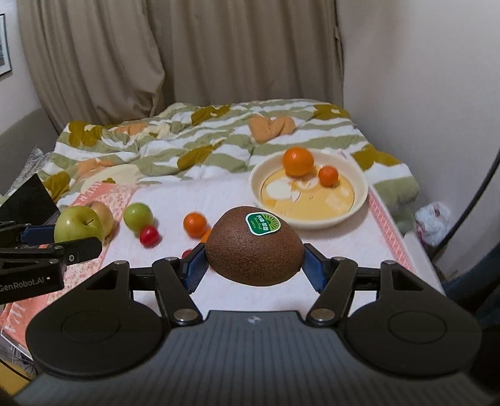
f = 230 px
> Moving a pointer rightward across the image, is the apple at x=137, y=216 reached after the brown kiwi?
No
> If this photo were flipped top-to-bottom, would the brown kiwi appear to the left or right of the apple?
Right
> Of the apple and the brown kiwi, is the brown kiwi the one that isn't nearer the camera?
No
